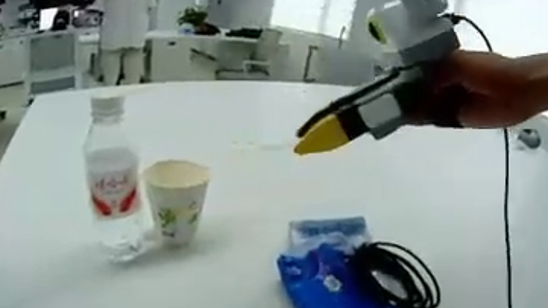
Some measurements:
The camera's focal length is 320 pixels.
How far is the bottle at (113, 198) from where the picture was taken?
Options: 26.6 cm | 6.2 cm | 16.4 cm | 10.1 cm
26.6 cm
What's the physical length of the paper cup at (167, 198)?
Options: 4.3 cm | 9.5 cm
9.5 cm
